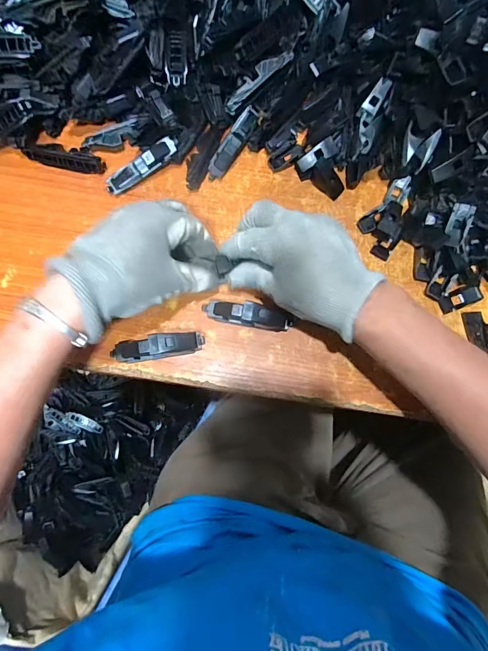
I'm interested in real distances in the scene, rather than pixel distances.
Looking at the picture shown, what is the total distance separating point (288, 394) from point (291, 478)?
129 mm

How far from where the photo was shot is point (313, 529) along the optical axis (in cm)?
37.6

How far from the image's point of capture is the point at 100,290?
0.250 metres

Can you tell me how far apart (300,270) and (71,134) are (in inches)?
11.55

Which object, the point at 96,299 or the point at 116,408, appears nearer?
the point at 96,299

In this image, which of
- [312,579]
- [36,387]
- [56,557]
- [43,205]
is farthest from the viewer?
[56,557]

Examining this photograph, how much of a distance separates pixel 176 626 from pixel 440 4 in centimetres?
51.9

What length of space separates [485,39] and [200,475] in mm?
474

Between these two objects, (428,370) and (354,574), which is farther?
(354,574)

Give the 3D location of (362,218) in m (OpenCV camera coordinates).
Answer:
(0.119, -0.107, 0.374)

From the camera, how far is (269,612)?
0.258m

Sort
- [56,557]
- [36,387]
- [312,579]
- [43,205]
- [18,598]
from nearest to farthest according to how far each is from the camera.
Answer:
[36,387] → [312,579] → [43,205] → [18,598] → [56,557]

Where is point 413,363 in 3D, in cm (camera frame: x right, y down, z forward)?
(12.1, 2.7, 26.6)

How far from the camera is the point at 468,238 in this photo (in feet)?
1.182

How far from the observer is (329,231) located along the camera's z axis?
29.1 cm

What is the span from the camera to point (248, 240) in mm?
307

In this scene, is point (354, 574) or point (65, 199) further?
point (65, 199)

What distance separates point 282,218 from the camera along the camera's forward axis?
0.974 feet

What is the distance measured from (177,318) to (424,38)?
1.101 ft

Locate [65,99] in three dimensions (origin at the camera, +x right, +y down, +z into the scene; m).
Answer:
(-0.176, -0.223, 0.368)

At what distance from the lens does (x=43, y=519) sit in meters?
0.730

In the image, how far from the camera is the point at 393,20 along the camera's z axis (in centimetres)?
34.8

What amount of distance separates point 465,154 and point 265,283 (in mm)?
215
